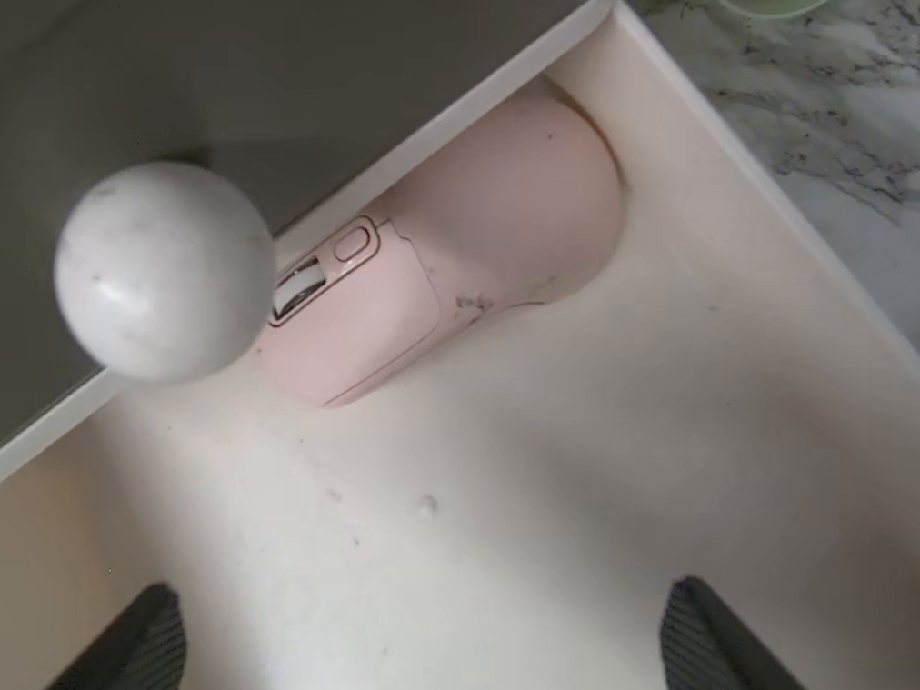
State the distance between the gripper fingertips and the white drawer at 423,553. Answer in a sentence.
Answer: The gap from the gripper tips to the white drawer at 423,553 is around 7 centimeters.
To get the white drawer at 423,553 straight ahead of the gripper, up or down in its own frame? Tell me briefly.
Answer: You'd move down.
